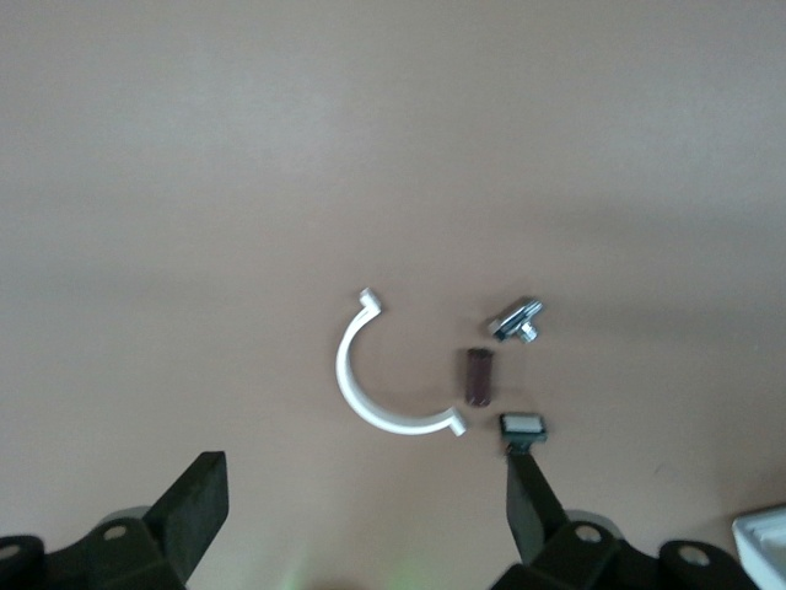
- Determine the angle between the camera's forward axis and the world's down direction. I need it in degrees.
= 17
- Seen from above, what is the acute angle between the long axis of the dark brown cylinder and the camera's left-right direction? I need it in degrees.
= 89
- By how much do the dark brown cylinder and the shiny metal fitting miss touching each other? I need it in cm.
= 2
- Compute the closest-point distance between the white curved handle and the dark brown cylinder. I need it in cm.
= 2
